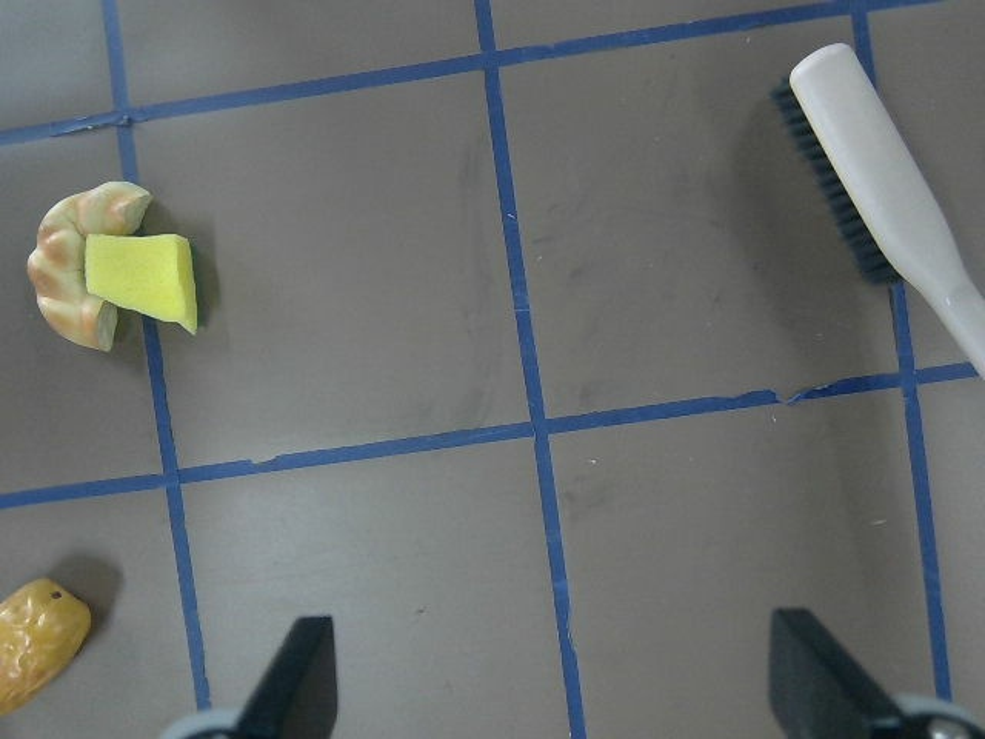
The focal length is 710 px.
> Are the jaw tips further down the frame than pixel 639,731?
no
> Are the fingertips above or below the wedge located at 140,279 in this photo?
below
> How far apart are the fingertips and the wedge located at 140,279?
~38.6cm
